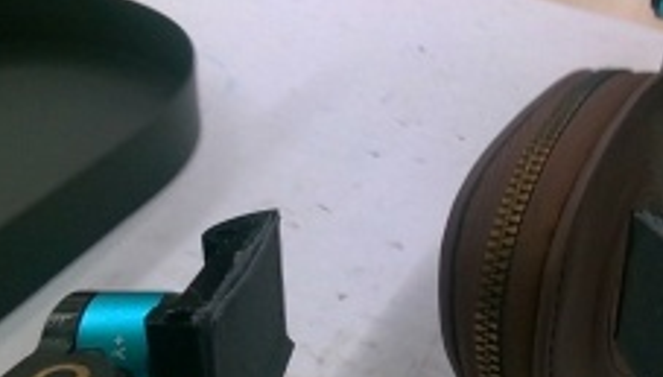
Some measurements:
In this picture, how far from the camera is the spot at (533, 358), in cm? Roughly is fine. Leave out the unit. 13
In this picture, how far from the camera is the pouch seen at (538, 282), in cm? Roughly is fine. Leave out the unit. 11
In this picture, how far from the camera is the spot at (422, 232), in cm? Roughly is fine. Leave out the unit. 23
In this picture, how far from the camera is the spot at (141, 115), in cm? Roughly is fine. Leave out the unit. 28
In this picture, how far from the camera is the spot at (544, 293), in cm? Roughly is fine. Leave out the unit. 11
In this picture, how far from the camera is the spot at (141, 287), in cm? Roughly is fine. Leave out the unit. 21
